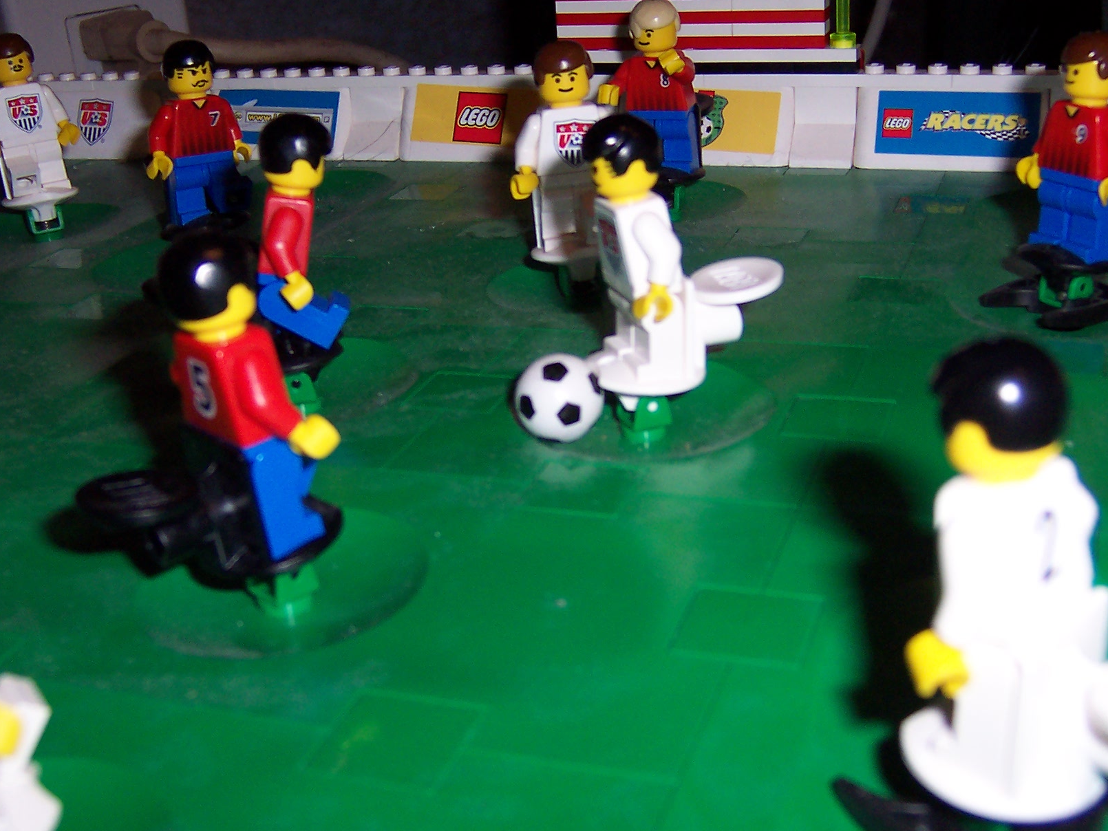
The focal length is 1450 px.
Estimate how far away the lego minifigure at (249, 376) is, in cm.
18.6
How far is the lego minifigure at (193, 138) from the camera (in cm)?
34.0
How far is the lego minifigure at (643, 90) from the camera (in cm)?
35.5
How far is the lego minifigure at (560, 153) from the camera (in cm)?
30.0
